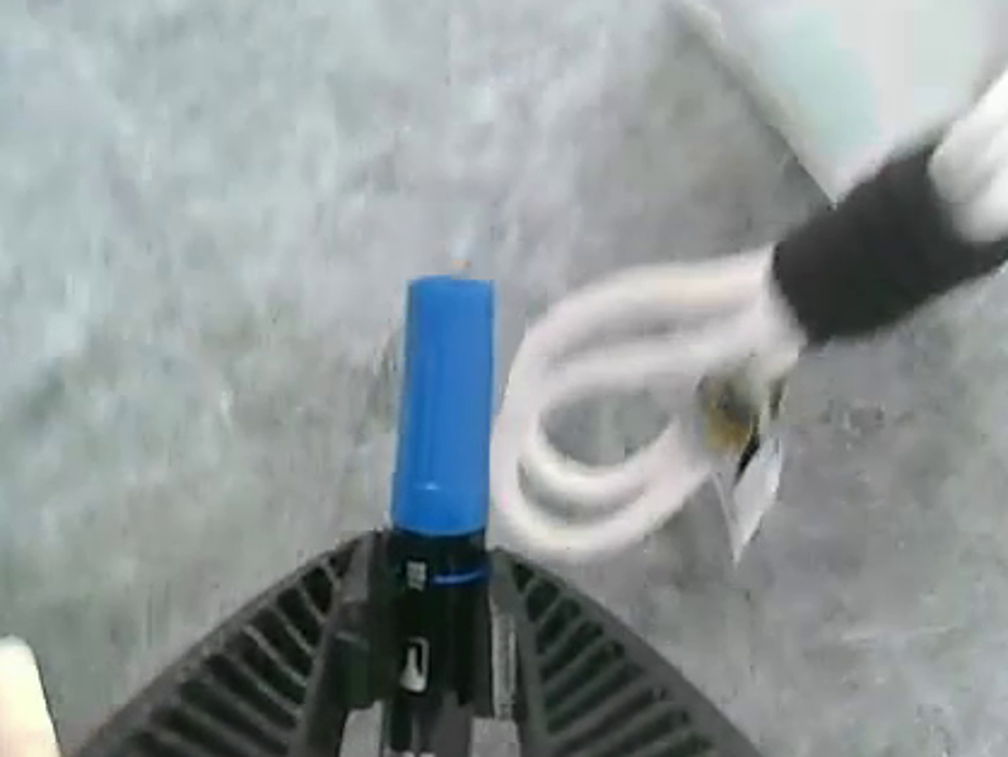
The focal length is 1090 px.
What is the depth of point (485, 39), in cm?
30.0
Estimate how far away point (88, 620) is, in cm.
22.4
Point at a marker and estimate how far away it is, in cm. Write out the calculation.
Pixel: (442, 396)
Endpoints: (396, 624), (485, 627)
Size in the image = √((485 − 396)² + (627 − 624)²) = 89 px
Physical size ≈ 1.0 cm
Distance = focal length × physical size / size in the image = 1090 × 1.0 / 89 = 12.2 cm
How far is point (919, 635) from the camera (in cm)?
25.5
